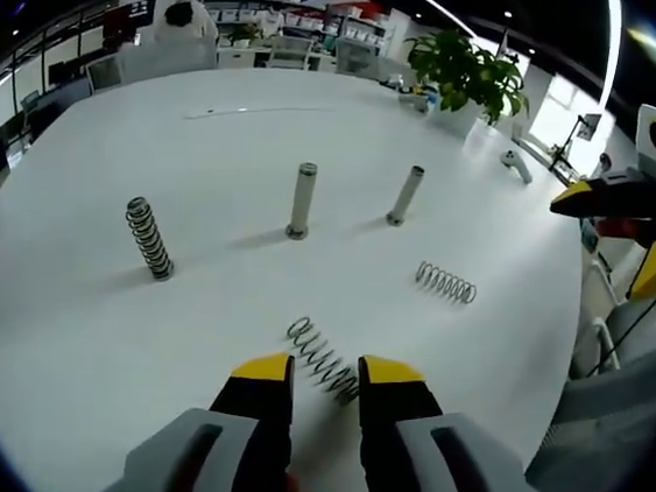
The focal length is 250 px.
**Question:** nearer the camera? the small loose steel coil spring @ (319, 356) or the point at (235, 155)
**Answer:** the small loose steel coil spring @ (319, 356)

